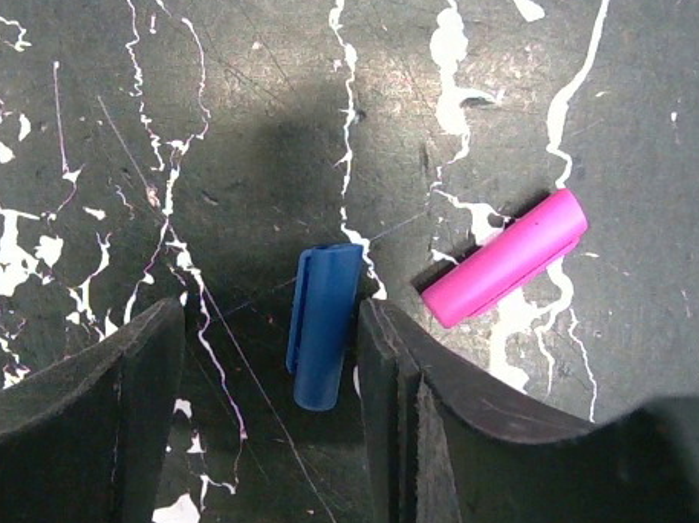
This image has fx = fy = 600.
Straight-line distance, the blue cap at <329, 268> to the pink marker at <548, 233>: 2 inches.
